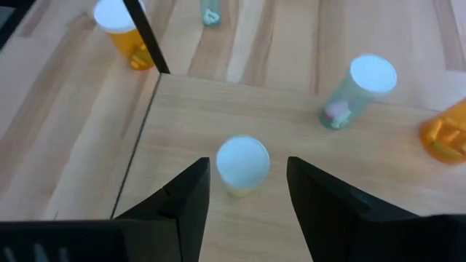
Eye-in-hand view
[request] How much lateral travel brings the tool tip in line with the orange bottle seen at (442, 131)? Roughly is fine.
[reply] Right: 14 cm.
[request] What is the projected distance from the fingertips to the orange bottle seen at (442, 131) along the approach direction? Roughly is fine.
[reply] About 7 cm.
